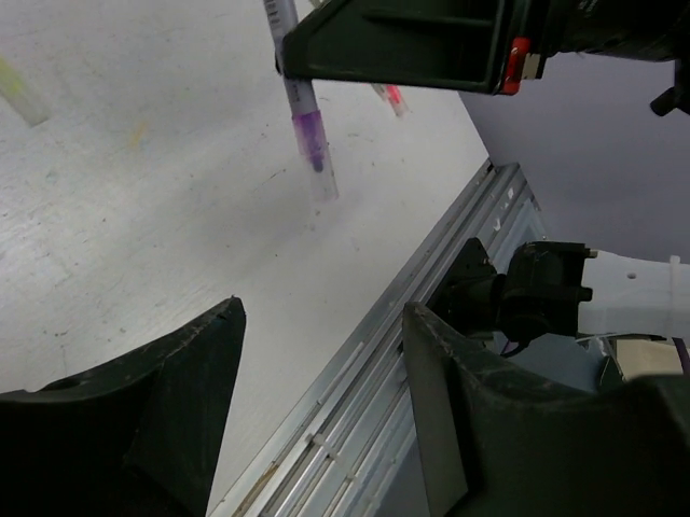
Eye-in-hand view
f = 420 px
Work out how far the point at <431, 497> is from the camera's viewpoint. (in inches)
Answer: 4.1 in.
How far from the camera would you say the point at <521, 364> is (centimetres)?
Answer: 58.3 cm.
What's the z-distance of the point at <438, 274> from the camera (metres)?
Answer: 0.491 m.
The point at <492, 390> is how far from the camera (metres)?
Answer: 0.071 m.
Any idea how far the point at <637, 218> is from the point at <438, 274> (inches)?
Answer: 14.0 in.
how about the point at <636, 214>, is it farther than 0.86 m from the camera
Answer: Nope.
